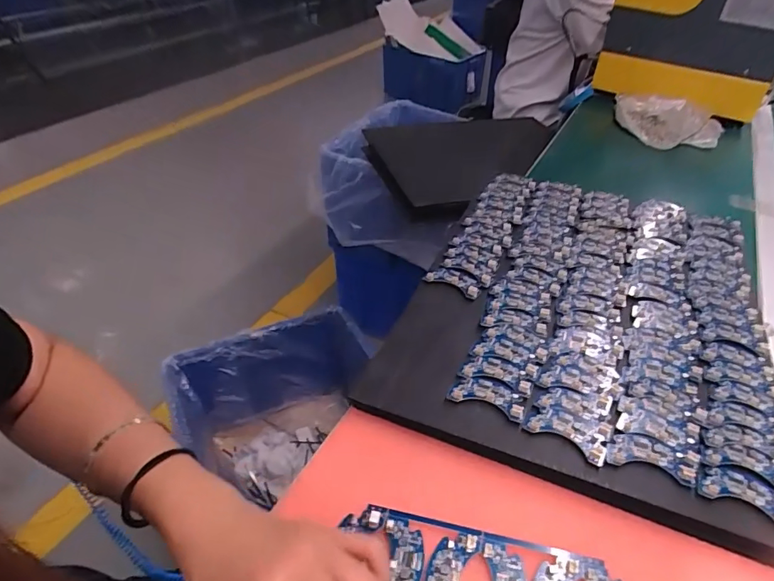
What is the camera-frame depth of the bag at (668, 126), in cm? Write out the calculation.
Edges: (614, 118), (723, 131)
Physical span across the line of sight ≈ 21.2 cm
Span in the image = √((723 − 614)² + (131 − 118)²) = 110 px
Focal length ≈ 480 px
Distance from the camera = focal length × physical span ÷ span in the image = 480 × 21.2 ÷ 110 = 92.5 cm
